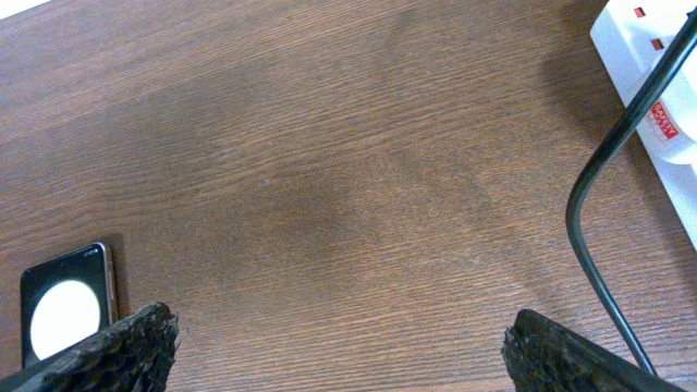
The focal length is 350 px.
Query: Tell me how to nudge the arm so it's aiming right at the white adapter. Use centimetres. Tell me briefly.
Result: The offset is 16.0 centimeters right and 7.6 centimeters up.
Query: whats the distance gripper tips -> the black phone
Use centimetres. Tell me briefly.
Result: Distance is 24.7 centimeters.
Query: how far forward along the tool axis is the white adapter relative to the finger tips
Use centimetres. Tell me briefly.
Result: About 14.3 centimeters along the axis.
